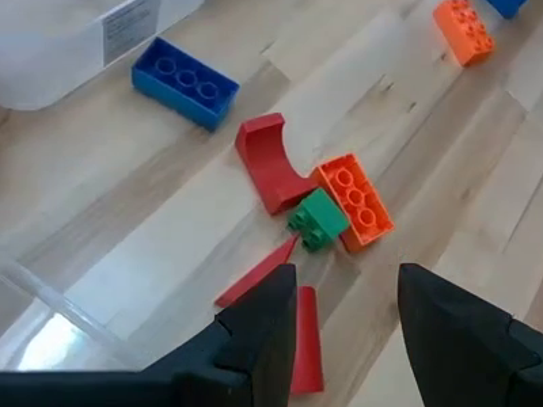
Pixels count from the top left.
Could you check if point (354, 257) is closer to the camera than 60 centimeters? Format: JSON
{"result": true}

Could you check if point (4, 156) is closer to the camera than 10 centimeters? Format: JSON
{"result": false}

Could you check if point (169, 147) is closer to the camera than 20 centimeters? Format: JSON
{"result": false}

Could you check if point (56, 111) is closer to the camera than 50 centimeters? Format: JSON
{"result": true}

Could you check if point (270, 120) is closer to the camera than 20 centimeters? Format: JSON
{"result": false}

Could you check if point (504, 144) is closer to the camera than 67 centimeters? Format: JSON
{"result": true}

